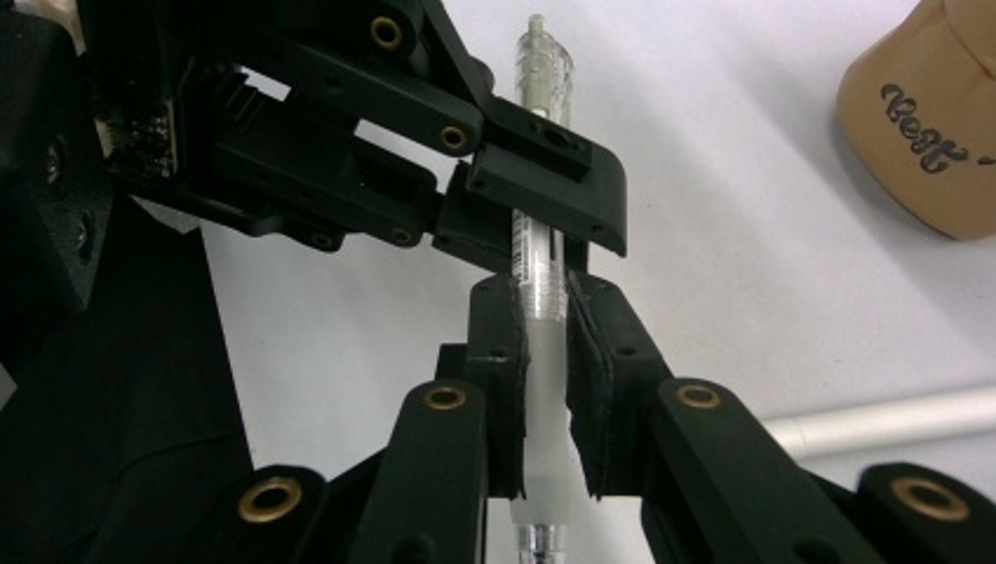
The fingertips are 8 cm off the tabletop.
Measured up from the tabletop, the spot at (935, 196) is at 2 cm.
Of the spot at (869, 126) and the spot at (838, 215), the spot at (838, 215) is lower.
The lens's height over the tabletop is 19 cm.
